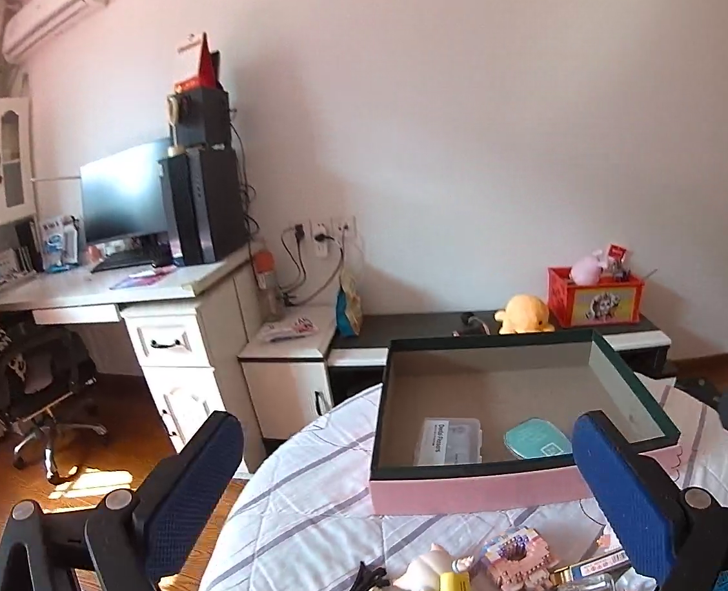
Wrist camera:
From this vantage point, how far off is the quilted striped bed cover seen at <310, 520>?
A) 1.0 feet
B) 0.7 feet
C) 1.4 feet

A) 1.0 feet

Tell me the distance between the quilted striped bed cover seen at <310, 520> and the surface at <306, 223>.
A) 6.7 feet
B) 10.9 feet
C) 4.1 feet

C) 4.1 feet

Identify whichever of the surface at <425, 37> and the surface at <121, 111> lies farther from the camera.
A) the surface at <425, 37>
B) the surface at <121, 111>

B) the surface at <121, 111>

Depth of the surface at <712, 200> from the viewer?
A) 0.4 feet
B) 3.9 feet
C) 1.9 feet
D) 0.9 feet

B) 3.9 feet

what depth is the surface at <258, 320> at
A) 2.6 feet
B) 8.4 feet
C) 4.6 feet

C) 4.6 feet

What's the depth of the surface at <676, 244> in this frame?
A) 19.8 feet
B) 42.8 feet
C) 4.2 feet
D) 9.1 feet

C) 4.2 feet

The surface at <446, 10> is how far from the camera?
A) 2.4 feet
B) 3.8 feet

B) 3.8 feet

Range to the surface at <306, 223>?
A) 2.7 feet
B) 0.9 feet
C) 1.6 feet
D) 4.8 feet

D) 4.8 feet

